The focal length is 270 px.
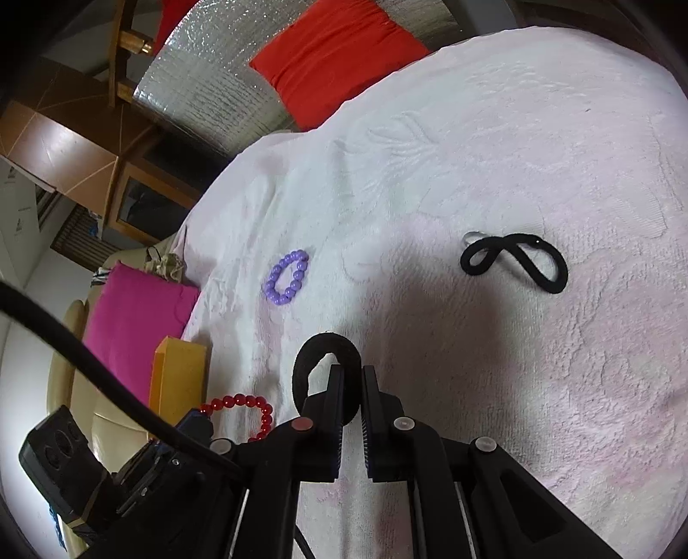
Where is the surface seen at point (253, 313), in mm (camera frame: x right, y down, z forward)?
(-111, 12, 295)

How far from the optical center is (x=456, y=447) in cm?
7.1

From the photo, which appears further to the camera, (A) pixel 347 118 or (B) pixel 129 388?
(B) pixel 129 388

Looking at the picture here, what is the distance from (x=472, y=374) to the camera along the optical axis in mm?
120

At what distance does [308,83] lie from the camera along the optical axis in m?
0.492

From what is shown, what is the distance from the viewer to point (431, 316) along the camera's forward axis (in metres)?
0.147

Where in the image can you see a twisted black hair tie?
(529,267)

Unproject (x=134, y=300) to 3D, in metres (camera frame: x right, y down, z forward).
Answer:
(-0.538, -0.007, 0.507)

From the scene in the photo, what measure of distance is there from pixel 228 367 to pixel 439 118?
0.370 metres

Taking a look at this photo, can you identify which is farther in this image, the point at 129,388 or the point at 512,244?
the point at 129,388

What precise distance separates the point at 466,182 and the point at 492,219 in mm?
39

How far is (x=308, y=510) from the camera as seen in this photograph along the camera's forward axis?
147 mm

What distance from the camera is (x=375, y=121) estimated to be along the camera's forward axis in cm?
29.4

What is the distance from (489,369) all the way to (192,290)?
636mm

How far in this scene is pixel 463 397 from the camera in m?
0.119

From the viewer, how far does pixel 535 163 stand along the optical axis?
0.127 metres

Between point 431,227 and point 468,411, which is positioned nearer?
point 468,411

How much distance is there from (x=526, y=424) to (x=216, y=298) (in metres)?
0.429
